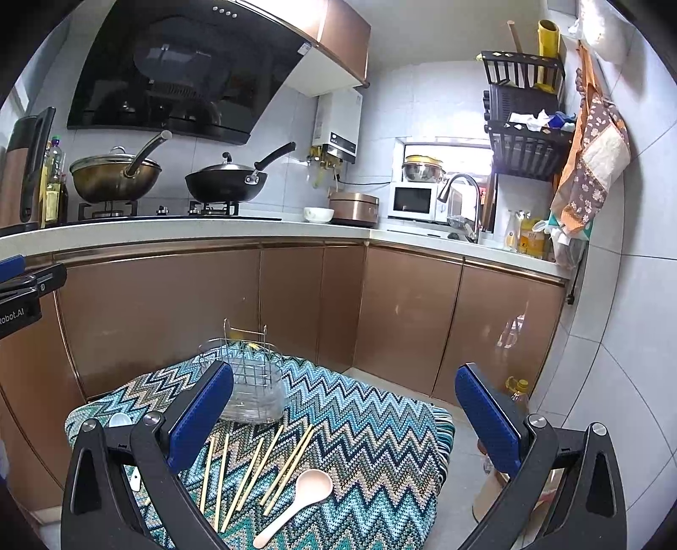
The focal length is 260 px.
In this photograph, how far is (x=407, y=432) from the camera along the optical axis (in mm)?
419

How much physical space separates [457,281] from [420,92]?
1.43 meters

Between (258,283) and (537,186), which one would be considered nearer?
(258,283)

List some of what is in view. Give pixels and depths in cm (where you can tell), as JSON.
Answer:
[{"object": "wire holder", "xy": [250, 381]}, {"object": "pink spoon", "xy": [296, 504], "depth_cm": 24.7}, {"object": "zigzag-patterned cloth", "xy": [360, 423], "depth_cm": 43.9}, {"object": "table", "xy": [381, 444], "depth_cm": 38.4}]

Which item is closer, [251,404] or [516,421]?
[516,421]

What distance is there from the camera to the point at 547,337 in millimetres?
779

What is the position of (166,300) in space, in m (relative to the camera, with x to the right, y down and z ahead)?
(-0.407, 0.027, 0.495)

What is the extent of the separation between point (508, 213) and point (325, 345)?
4.092 feet

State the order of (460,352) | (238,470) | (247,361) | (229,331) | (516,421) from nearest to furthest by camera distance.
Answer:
(516,421)
(238,470)
(247,361)
(229,331)
(460,352)

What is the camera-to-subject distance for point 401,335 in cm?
115.6

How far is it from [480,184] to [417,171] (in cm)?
40.9

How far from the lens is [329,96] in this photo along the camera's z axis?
1326 millimetres

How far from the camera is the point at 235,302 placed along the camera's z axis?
0.67 metres

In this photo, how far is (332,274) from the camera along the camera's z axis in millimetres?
1025

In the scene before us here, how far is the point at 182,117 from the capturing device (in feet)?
2.41

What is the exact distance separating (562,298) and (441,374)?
617 millimetres

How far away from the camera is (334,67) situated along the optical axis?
96.3 cm

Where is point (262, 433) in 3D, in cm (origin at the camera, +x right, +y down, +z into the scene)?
(-14.1, 24.8, 38.1)
